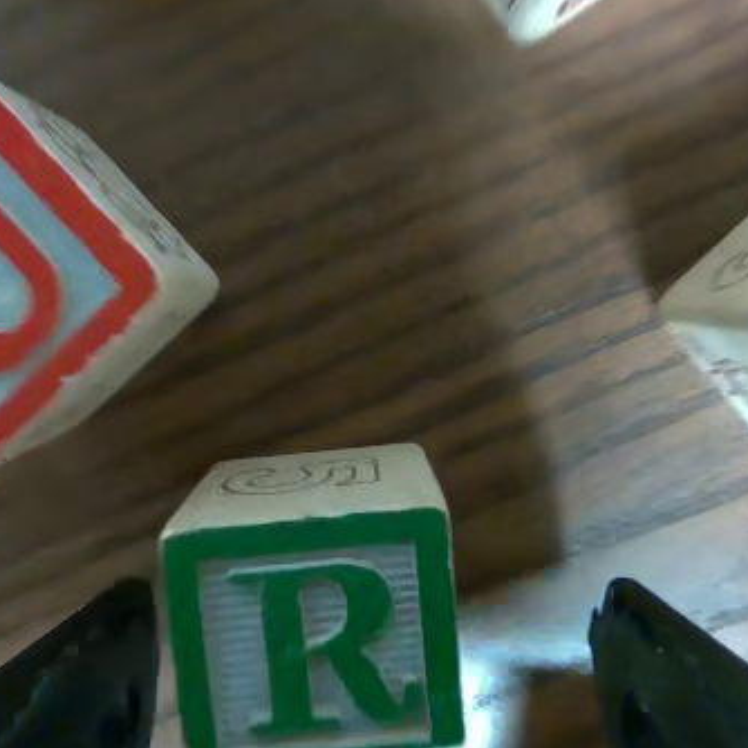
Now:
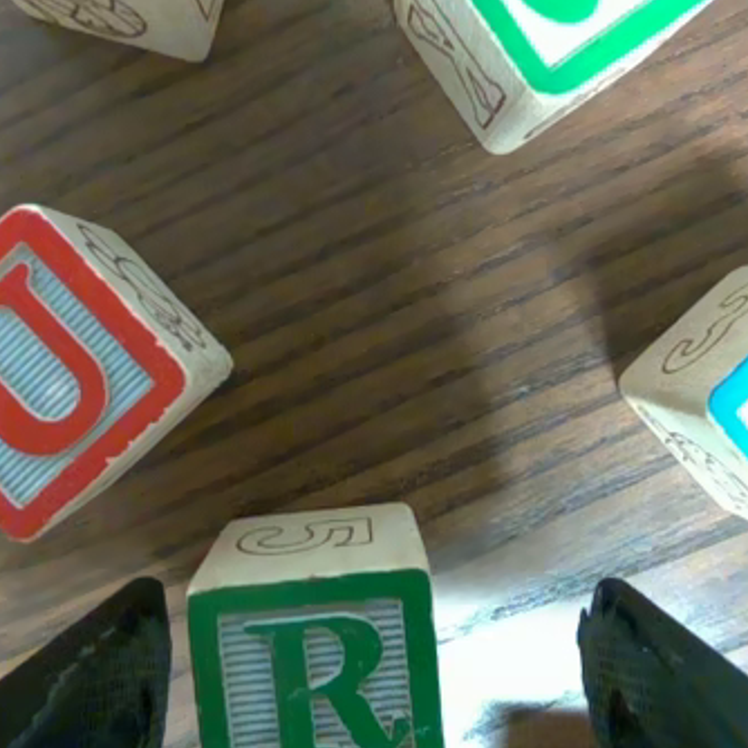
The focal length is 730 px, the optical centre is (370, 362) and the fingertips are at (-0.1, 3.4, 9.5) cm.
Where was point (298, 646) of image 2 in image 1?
[293, 598]
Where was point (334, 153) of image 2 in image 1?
[336, 40]
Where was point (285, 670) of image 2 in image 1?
[278, 626]
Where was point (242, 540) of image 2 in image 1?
[229, 481]
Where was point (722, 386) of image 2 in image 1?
out of view
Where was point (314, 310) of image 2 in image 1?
[312, 223]
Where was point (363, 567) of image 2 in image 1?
[370, 506]
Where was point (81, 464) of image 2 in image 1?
[33, 383]
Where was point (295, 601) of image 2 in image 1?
[289, 546]
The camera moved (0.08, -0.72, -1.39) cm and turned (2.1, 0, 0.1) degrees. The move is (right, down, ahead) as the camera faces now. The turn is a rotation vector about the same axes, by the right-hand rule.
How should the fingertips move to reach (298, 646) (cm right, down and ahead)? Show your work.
Match in image 1: (293, 598)
Lens distortion: small
With the camera's turn undone = (293, 598) rotated by (-2.1, 0, -0.1) degrees = (292, 628)
Shift in y = 628 - 646 = -18 px
Pixels from centre = 628 - 362 = 266 px
Depth = (focal length · move down - pixels from centre · move ahead) / shift = (730 · (-0.72) - 266 · (-1.39)) / (-18) = (-525.6 - (-369.74)) / (-18) = -155.86 / (-18) = 8.7 cm
Right of the camera = (x - centre x) · depth / focal length = (298 - 370) · 8.7 / 730 = -0.9 cm
Down from the camera = (y - centre y) · depth / focal length = (646 - 362) · 8.7 / 730 = 3.4 cm
From the fingertips = (right, down, depth) - fingertips = (-0.9, 3.4, 8.7) - (-0.1, 3.4, 9.5) = (-0.8, 0.0, -0.8) cm
Is that point where the fingertips would close? yes
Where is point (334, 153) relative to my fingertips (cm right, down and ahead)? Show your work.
Match in image 1: (336, 40)
Lens distortion: small
With the camera's turn undone = (336, 40) rotated by (-2.1, 0, -0.1) degrees = (336, 72)
Shift in y = 72 - 153 = -81 px
Pixels from centre = 72 - 362 = -290 px
Depth = (focal length · move down - pixels from centre · move ahead) / shift = (730 · (-0.72) - (-290) · (-1.39)) / (-81) = (-525.6 - 403.1) / (-81) = -928.7 / (-81) = 11.5 cm
Right of the camera = (x - centre x) · depth / focal length = (334 - 370) · 11.5 / 730 = -0.6 cm
Down from the camera = (y - centre y) · depth / focal length = (153 - 362) · 11.5 / 730 = -3.3 cm
From the fingertips = (right, down, depth) - fingertips = (-0.6, -3.3, 11.5) - (-0.1, 3.4, 9.5) = (-0.5, -6.7, 2.0) cm
Is that point where the fingertips would close? no
